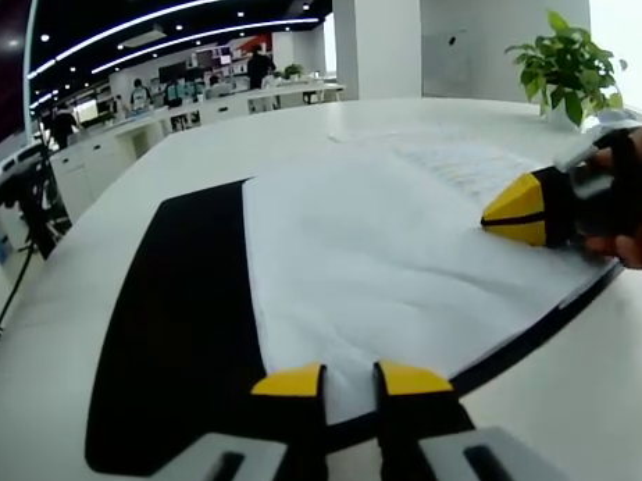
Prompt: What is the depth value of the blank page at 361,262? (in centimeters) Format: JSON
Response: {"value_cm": 19}

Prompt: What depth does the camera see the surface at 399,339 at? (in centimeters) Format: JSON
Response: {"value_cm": 13}

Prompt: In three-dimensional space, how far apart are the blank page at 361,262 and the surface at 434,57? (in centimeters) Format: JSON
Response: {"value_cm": 377}

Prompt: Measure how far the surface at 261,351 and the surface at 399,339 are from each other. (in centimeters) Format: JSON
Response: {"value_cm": 7}

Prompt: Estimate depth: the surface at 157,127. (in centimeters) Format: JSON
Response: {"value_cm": 277}

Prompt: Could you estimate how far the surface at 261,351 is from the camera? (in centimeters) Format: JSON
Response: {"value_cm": 14}

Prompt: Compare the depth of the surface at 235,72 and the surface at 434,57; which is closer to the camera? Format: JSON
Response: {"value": "surface at 434,57"}

